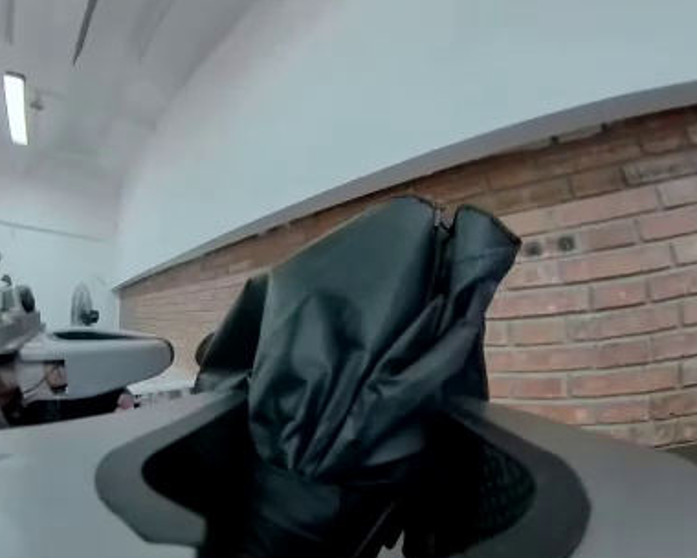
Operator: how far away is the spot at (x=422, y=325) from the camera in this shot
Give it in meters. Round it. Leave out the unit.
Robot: 0.09
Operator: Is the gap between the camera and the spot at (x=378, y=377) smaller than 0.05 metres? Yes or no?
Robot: no
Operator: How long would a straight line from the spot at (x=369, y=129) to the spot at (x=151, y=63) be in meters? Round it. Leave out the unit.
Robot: 2.41
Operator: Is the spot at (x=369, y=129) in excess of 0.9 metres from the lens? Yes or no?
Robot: no
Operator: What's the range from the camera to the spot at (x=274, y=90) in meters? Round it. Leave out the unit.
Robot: 0.92
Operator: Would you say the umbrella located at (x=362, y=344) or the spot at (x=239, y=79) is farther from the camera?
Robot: spot at (x=239, y=79)
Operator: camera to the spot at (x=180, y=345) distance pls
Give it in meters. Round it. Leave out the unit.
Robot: 1.56
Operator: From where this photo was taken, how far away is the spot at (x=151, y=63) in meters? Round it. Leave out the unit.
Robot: 1.59
